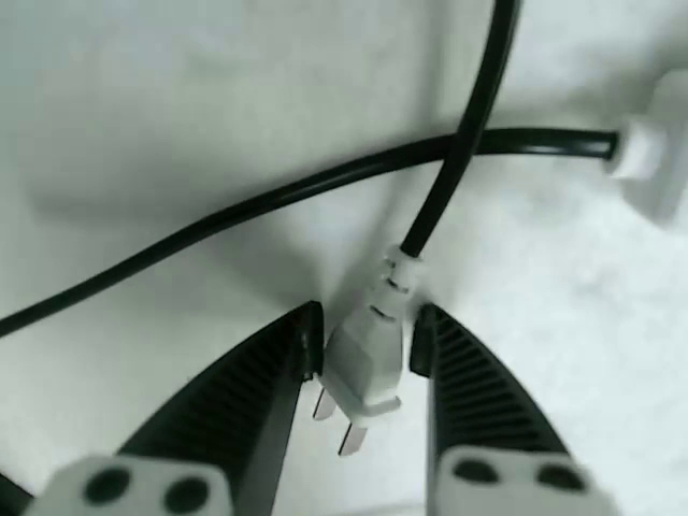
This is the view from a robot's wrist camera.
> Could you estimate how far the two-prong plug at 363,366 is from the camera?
4.7 inches
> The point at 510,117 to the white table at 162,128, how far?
3.3 inches
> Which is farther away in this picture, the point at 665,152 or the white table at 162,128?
the white table at 162,128
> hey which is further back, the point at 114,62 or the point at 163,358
the point at 163,358
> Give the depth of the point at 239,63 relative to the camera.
4.4 inches
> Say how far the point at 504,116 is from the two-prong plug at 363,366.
2.6 inches
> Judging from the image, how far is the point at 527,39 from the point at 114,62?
3.7 inches
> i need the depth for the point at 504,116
4.2 inches
